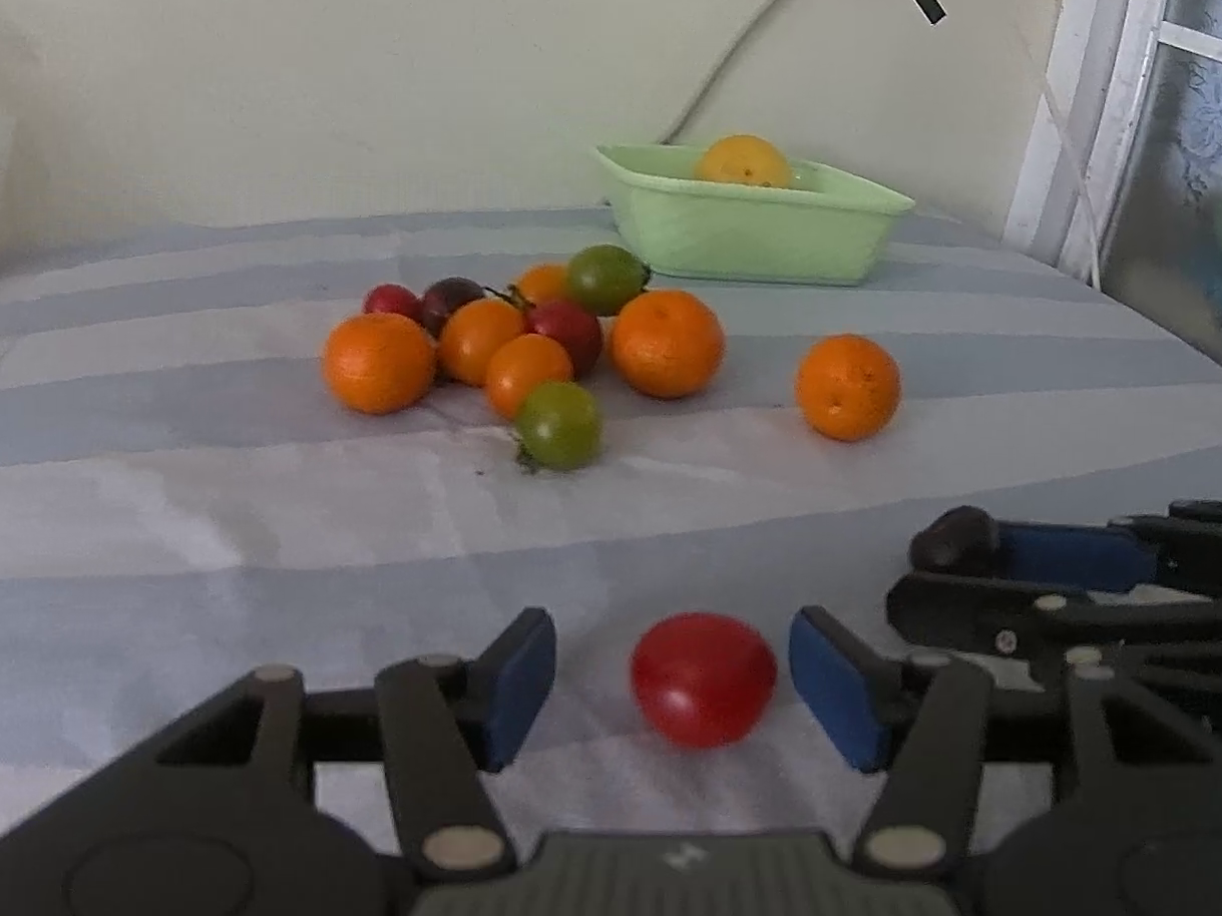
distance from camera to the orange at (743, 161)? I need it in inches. approx. 18.0 in
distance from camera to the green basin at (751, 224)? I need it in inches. approx. 14.7 in
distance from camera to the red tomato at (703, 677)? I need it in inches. approx. 5.6 in
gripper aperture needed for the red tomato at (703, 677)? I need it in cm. approx. 3.0 cm
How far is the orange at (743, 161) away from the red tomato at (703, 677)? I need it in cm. approx. 39.2 cm
